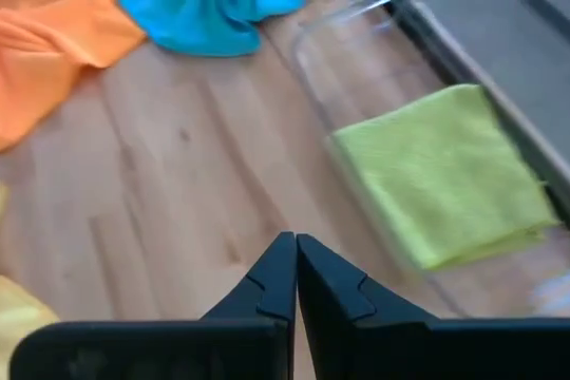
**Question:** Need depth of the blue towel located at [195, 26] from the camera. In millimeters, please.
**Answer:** 415 millimeters

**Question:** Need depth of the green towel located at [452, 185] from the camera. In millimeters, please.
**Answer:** 300 millimeters

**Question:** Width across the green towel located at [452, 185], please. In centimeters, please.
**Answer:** 13 centimeters

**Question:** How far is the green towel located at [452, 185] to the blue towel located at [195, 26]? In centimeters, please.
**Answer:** 34 centimeters

